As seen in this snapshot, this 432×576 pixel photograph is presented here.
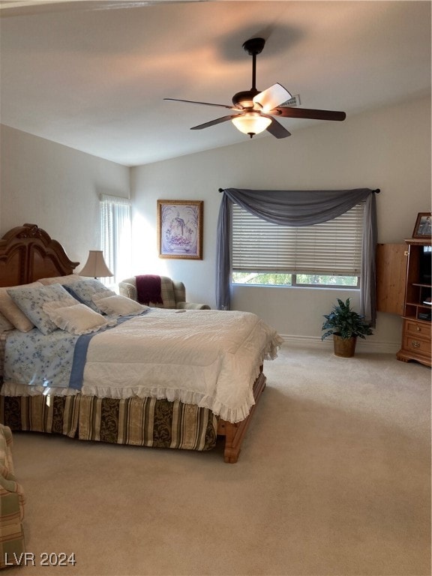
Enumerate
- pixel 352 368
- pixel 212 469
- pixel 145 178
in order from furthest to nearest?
pixel 145 178 > pixel 352 368 > pixel 212 469

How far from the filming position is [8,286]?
144 inches

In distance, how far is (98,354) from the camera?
119 inches

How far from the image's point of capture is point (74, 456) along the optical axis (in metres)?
2.90

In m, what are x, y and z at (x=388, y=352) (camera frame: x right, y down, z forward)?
(2.18, 0.82, 5.56)

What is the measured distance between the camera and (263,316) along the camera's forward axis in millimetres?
6000

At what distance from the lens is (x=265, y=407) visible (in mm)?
3730

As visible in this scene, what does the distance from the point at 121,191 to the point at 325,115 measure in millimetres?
3616

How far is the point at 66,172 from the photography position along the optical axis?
4559mm

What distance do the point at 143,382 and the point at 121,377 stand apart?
0.16 meters

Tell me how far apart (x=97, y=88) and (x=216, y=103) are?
4.14 ft

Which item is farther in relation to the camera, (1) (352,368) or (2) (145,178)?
(2) (145,178)

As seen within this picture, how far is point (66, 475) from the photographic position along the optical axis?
8.71ft

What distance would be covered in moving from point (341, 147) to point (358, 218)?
0.92 metres

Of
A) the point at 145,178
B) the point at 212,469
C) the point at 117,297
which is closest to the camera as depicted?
the point at 212,469

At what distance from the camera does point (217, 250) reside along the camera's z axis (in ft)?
19.4

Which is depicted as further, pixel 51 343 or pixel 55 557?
pixel 51 343

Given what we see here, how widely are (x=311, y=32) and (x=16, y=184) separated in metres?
2.68

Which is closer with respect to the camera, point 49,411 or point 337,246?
point 49,411

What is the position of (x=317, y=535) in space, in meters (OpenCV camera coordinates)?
(0.50, 1.22, 2.16)

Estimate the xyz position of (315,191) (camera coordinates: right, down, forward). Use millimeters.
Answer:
(1267, -1228, 5594)

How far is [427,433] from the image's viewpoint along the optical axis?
329 cm

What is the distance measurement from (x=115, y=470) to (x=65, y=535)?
2.00 ft
